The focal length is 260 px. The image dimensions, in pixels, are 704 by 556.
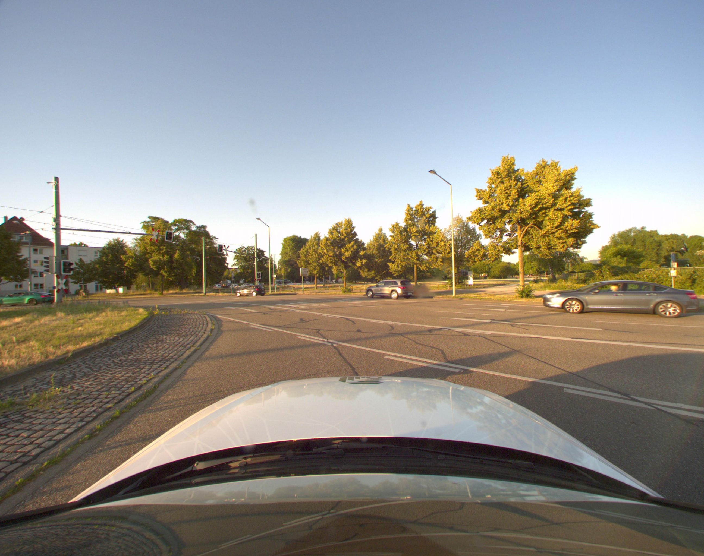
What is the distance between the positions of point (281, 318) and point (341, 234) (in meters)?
23.4

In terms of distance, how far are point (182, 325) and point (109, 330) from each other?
1.91 metres

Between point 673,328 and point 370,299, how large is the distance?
52.9 ft

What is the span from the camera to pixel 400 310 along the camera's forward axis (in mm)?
13482

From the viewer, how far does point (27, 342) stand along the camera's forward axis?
6052 mm

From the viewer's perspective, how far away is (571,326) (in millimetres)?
8357

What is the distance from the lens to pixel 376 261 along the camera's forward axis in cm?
3322

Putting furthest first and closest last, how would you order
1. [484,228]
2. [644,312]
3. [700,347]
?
[484,228]
[644,312]
[700,347]

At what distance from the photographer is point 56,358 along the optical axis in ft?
15.7

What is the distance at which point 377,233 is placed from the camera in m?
40.6

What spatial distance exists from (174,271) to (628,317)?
48.1m

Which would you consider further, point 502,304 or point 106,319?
point 502,304

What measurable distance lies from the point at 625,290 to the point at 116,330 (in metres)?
18.4

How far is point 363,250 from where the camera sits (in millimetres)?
33906

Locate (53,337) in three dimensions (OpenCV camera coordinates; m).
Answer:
(-7.55, 1.51, 6.56)

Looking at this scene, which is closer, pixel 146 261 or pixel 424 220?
pixel 424 220

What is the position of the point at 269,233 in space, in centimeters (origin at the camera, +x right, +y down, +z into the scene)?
(-1252, -613, 3767)

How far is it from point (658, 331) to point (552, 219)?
10.8 metres

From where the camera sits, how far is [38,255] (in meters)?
61.6

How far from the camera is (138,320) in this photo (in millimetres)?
9271

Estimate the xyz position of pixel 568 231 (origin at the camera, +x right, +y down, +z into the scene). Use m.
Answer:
(13.10, -2.72, 16.30)

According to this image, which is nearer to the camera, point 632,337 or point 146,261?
point 632,337

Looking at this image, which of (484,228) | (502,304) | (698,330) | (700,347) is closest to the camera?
(700,347)
